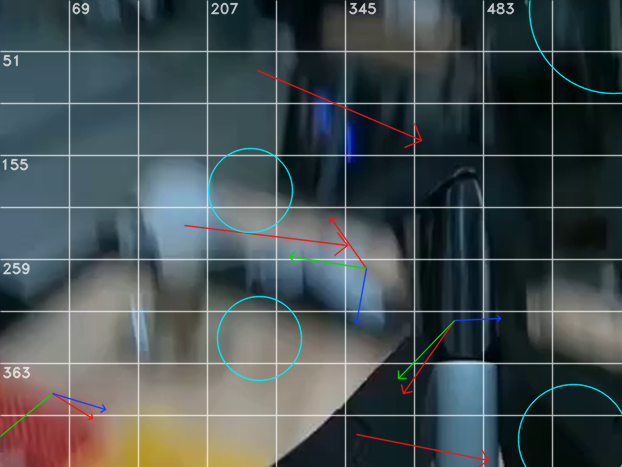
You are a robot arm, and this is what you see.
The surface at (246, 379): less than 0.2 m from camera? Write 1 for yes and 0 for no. 0
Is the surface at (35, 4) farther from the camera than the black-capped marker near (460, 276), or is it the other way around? The surface at (35, 4)
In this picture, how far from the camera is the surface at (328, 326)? Approximately 0.58 m
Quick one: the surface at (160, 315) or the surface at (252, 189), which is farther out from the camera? The surface at (252, 189)
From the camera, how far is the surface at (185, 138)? Approximately 3.10 m
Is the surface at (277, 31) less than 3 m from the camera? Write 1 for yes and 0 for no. 0
